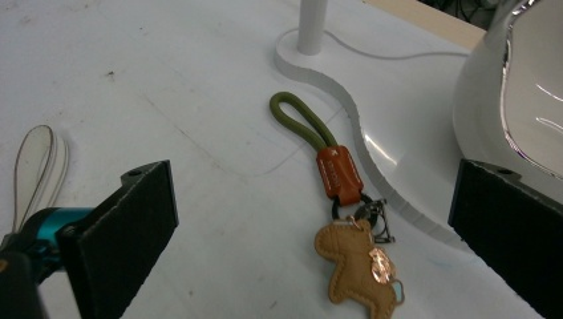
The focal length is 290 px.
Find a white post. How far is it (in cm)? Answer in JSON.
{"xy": [310, 36], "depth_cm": 22.7}
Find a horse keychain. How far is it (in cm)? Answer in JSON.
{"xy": [364, 282], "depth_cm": 15.1}
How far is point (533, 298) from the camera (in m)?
0.068
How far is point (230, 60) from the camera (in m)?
0.254
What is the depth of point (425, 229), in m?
0.172
